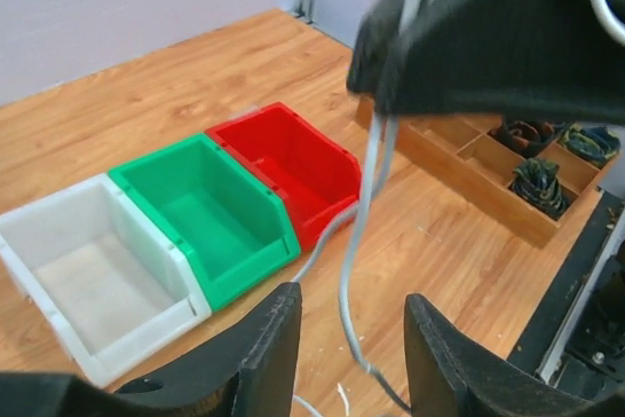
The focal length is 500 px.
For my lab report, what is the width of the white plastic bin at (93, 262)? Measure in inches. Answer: 4.7
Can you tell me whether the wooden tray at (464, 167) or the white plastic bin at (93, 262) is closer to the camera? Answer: white plastic bin
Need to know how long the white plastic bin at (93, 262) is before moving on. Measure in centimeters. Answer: 18.3
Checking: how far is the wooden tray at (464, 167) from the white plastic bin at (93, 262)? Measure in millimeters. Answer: 481
